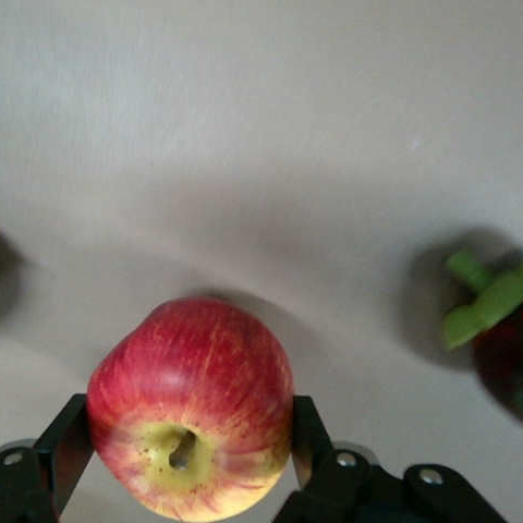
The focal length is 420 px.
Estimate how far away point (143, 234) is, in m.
0.19
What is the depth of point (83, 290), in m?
0.19
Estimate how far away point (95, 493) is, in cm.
21.6
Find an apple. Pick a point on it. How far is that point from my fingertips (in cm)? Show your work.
Where the fingertips would meet: pixel (191, 425), depth ≈ 16.4 cm
Apple: pixel (189, 400), depth ≈ 12.3 cm
Ahead = object depth - fingertip depth = 12.3 - 16.4 = -4.1 cm
Right of the fingertips ≈ 0.2 cm
Down from the fingertips ≈ -2.3 cm
Distance = √(ahead² + right² + down²) = √((-4.1)² + 0.2² + (-2.3)²) = 4.7 cm
